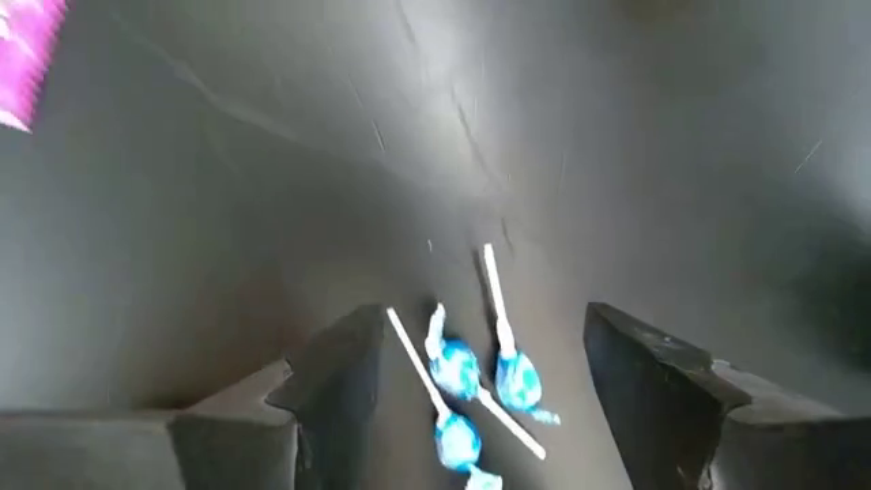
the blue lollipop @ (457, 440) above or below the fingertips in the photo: Below.
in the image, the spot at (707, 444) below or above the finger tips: Below.
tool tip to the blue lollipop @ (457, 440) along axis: 2 inches.
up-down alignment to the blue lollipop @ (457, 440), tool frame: 4 inches down.
